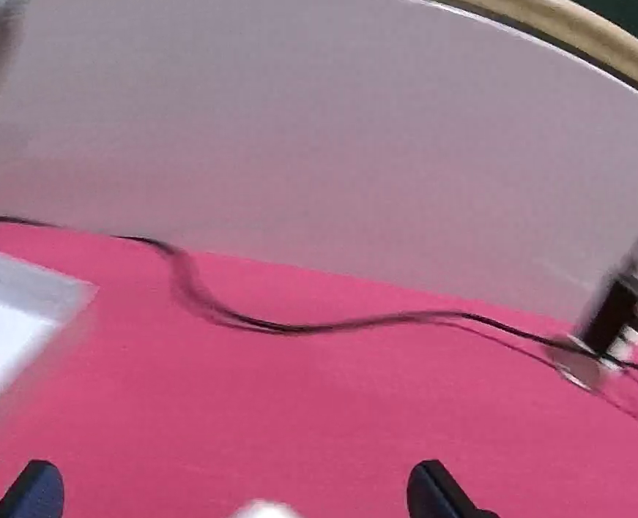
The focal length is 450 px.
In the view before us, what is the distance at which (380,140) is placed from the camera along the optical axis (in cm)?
35.5

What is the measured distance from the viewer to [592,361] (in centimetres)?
31.9

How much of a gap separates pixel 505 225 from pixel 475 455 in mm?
214

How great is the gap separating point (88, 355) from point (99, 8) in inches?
11.03

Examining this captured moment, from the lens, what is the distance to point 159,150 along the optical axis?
1.175ft

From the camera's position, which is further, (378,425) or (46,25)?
(46,25)

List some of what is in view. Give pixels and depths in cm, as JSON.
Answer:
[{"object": "tray", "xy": [5, 282], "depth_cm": 26.9}, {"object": "pink cloth", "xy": [203, 399], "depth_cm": 24.6}]

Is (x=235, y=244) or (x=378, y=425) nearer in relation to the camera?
(x=378, y=425)

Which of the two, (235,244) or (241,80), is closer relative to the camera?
(241,80)

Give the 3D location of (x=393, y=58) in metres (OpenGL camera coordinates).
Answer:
(0.063, 0.157, -0.325)

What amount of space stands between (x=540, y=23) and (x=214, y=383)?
41.2 centimetres

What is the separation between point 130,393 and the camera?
23.8 centimetres

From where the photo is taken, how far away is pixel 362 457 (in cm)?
23.2

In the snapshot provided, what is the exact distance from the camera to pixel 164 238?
396 mm

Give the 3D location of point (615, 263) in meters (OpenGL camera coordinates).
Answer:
(0.310, 0.011, -0.394)

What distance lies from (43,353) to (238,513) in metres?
0.141

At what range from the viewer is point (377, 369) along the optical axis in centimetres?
30.0

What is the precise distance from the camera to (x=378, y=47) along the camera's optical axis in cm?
32.2
